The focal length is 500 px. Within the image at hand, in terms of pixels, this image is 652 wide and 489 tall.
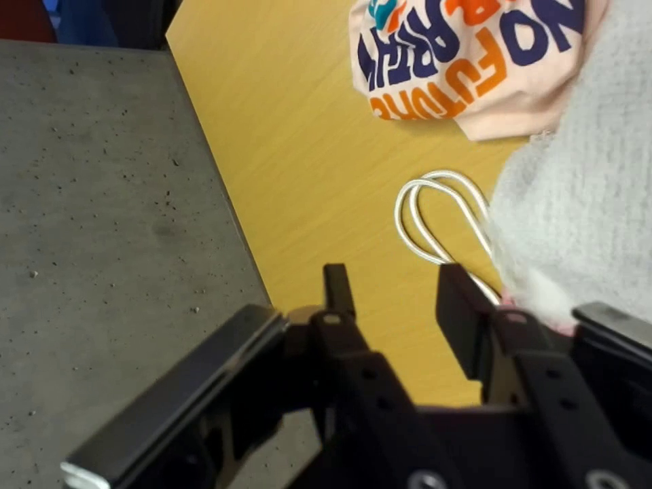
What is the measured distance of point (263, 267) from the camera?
0.67 metres

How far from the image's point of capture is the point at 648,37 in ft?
0.62

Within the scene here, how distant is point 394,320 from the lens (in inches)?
20.41

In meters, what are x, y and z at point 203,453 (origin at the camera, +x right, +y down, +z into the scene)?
(-0.021, 0.036, 0.084)

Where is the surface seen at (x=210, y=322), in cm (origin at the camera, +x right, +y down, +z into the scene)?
(-14.1, 9.6, 60.2)

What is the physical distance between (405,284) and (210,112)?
38.4 centimetres

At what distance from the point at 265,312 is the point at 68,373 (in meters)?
0.44

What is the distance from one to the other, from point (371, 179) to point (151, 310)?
286 mm

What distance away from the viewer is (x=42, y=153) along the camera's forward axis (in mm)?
562

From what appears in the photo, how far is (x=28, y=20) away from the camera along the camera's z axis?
206.7 cm

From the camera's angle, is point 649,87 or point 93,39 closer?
point 649,87

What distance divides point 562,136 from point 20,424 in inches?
19.05

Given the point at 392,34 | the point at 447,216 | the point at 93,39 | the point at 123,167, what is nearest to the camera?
the point at 392,34

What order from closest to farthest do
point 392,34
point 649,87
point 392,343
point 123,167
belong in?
1. point 649,87
2. point 392,34
3. point 392,343
4. point 123,167

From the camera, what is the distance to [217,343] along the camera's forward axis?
113 millimetres

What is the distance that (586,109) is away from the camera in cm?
21.3

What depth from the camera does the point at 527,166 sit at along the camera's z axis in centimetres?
24.7

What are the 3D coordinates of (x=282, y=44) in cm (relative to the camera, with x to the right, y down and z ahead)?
(-5.0, -22.8, 56.7)

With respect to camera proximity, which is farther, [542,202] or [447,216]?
[447,216]

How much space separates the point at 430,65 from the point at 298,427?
0.45 meters

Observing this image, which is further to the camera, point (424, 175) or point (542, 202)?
point (424, 175)

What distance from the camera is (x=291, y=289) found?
2.080 ft

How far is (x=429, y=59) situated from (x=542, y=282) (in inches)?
7.36
